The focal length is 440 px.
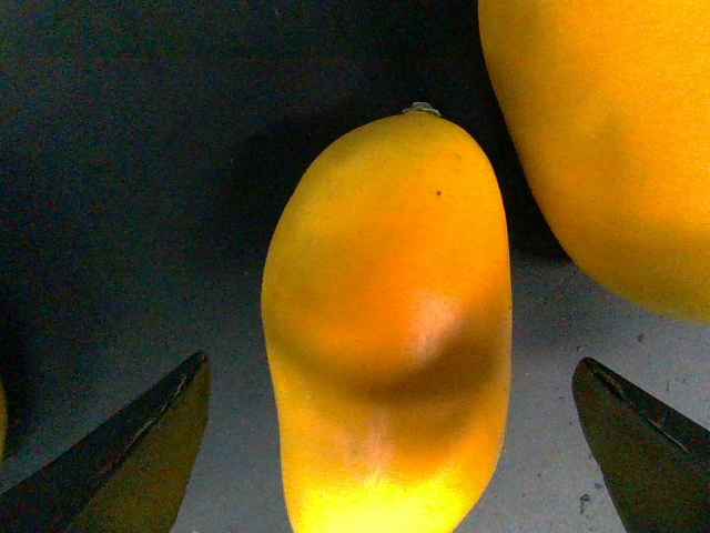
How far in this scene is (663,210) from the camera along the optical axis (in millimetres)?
75

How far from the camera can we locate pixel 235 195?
139mm

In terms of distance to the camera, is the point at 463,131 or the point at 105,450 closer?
the point at 105,450

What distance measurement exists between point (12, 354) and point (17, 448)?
0.112 ft

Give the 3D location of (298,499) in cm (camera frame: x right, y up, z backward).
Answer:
(-1.3, -5.1, -9.9)

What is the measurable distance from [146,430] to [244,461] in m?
0.078

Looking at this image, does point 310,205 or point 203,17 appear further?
point 203,17

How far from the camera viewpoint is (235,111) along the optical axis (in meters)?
0.137

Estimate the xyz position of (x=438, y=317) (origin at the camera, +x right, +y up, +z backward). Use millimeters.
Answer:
(16, -8, -83)

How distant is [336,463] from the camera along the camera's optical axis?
90 mm

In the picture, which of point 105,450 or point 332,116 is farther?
point 332,116

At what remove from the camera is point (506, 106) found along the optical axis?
0.325 ft

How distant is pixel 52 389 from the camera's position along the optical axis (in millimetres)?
156

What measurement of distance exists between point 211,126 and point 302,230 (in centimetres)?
7.1

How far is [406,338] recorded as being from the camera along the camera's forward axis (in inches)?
3.26

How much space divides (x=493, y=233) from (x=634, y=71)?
36 millimetres

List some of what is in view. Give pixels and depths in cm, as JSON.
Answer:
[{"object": "mango", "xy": [388, 334], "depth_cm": 8.3}]

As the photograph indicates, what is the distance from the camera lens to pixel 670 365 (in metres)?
0.122
